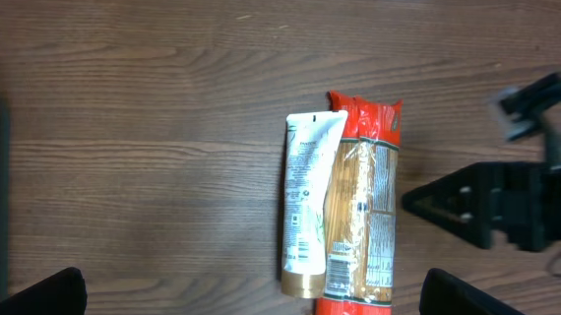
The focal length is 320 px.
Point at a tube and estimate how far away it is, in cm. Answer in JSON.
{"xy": [315, 128], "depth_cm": 37.3}
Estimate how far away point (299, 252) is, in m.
0.34
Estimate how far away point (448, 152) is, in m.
0.42
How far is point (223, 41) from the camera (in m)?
0.41
